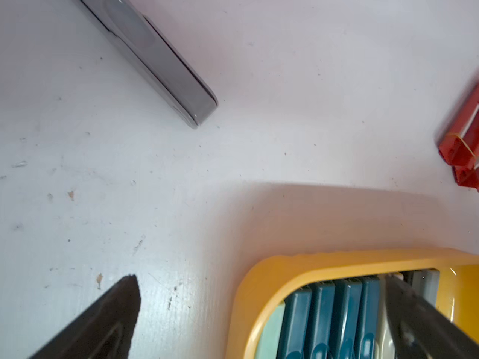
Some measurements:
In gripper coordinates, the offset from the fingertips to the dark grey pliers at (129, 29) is 8cm to the left, 8cm up and 12cm forward.
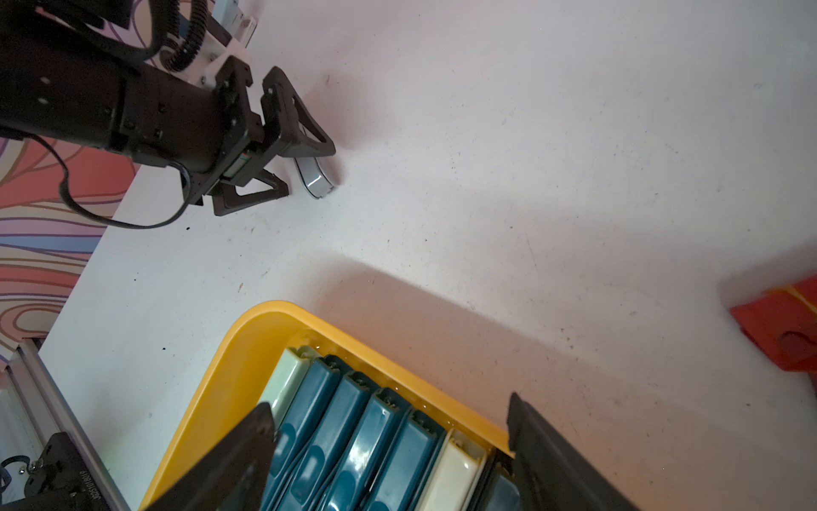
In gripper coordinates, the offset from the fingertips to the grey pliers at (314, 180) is 9cm to the left, 2cm up and 23cm forward.
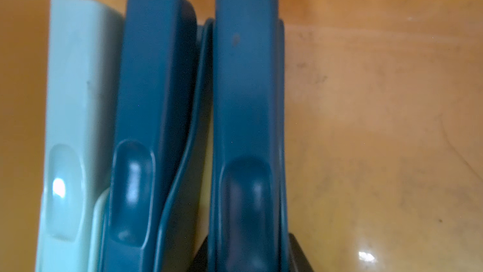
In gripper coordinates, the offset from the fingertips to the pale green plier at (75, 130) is 7cm to the left, 5cm up and 1cm forward.
